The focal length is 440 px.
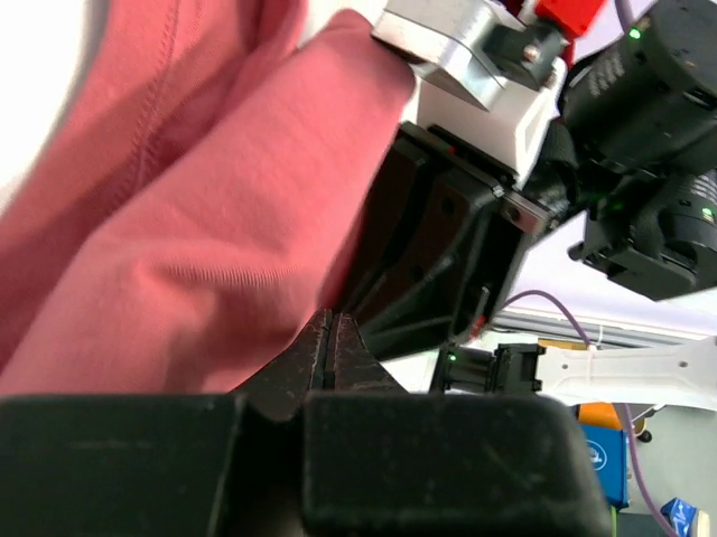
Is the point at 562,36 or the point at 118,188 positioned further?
the point at 562,36

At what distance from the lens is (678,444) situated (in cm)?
221.8

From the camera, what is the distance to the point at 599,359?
49.5 cm

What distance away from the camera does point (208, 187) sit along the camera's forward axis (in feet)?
0.336

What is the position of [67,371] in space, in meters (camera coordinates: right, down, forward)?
(-0.053, 0.019, 0.083)

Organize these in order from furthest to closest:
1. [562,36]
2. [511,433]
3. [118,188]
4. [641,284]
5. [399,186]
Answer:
[641,284], [399,186], [562,36], [118,188], [511,433]

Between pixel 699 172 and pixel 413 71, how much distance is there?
0.519ft

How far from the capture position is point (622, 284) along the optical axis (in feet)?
0.840

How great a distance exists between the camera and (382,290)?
0.655ft

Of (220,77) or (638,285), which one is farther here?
(638,285)

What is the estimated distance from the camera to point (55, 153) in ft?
0.339

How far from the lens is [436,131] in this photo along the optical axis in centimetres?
19.0

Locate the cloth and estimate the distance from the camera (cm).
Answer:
[202,224], 10.1 cm

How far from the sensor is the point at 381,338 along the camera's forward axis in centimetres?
21.8

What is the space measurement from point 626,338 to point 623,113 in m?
0.821

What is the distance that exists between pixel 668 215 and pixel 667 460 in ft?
8.501

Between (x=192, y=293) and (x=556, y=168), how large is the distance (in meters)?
0.188

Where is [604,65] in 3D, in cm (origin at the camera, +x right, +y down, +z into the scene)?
(11.1, -9.1, 19.0)
